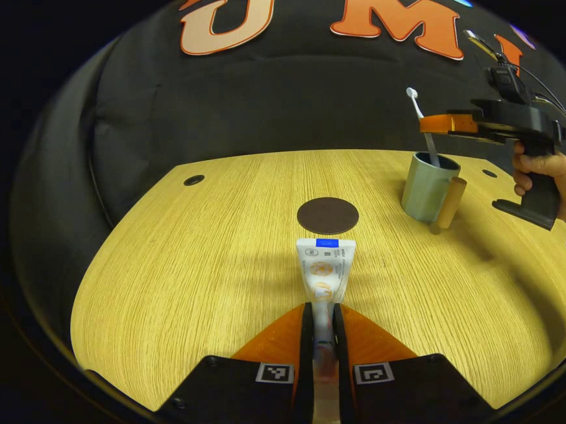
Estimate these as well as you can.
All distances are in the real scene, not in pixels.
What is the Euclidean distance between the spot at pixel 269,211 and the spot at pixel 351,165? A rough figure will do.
27 centimeters
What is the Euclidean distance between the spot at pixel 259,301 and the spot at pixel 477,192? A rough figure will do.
54 centimeters
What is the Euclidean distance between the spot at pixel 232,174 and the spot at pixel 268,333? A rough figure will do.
48 centimeters
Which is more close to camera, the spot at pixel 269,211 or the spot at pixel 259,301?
the spot at pixel 259,301
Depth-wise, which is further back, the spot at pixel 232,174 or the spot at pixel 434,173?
the spot at pixel 232,174
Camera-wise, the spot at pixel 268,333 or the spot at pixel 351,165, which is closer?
the spot at pixel 268,333
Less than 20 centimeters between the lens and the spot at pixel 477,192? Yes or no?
no
